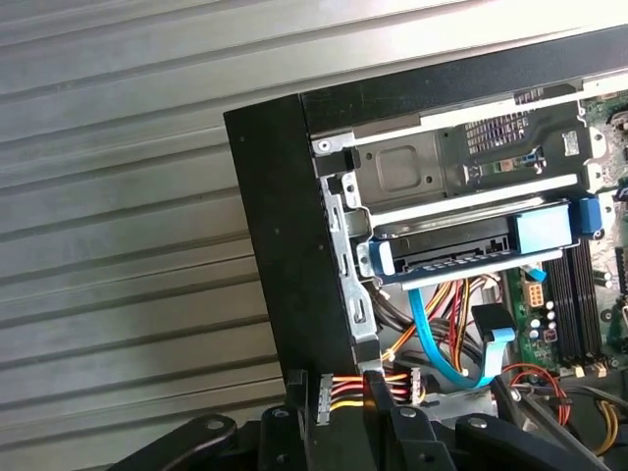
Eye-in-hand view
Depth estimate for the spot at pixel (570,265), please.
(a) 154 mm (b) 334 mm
b
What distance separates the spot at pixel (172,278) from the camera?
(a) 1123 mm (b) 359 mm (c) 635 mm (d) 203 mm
b
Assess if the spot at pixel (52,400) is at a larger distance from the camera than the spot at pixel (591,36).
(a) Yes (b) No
a
